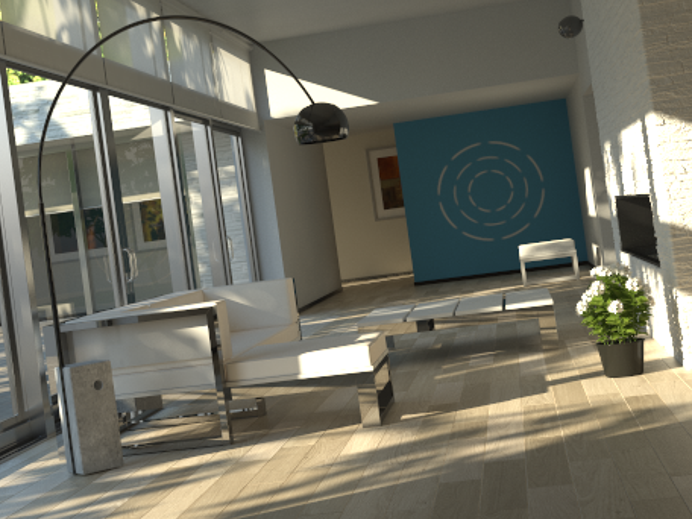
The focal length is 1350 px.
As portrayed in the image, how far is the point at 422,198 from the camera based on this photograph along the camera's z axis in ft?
59.2

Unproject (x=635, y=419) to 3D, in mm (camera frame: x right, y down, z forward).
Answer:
(1160, 642, 5527)

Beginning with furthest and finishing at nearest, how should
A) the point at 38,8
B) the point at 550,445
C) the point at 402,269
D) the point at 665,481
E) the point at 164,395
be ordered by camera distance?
1. the point at 402,269
2. the point at 38,8
3. the point at 164,395
4. the point at 550,445
5. the point at 665,481

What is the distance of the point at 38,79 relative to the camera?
791cm

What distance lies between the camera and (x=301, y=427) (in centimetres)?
648

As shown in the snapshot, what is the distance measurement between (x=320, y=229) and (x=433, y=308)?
30.3 ft

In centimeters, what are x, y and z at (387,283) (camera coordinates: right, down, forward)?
(61, 34, 2003)

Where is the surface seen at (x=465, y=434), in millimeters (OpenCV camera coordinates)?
(492, 727, 5670)

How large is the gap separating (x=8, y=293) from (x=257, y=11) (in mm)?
6074

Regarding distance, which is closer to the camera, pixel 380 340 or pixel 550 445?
pixel 550 445

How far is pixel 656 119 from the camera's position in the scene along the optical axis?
6.73 metres

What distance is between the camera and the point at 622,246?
9.95 metres

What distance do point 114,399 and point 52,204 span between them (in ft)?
7.48

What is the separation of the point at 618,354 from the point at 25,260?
10.3 ft

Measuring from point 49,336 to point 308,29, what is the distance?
8453mm

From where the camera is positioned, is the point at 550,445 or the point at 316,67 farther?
the point at 316,67

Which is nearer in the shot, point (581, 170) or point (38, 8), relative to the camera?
point (38, 8)

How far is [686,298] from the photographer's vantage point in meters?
6.75

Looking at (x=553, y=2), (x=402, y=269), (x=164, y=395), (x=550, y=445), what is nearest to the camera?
(x=550, y=445)

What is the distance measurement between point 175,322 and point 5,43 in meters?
2.05

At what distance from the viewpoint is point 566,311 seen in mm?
11022

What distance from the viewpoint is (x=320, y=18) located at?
44.8 ft

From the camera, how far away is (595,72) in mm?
9997
